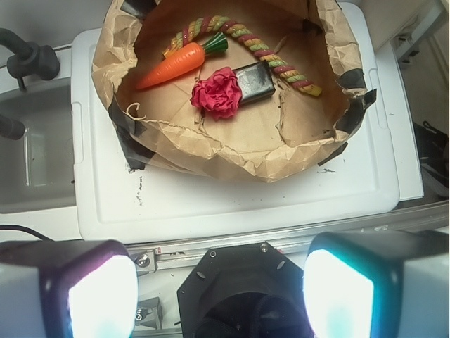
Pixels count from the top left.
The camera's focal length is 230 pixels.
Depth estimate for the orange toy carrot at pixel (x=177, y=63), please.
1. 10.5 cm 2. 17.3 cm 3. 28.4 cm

3

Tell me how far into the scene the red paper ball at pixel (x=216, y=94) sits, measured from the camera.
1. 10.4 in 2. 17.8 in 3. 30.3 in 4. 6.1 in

1

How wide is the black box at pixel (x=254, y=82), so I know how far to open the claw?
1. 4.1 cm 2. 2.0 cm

1

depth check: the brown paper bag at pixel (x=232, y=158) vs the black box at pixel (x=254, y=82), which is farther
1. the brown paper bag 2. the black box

2

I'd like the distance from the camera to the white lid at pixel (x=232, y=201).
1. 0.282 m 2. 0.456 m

1

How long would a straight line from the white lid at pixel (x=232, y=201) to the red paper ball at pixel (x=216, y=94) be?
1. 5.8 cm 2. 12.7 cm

2

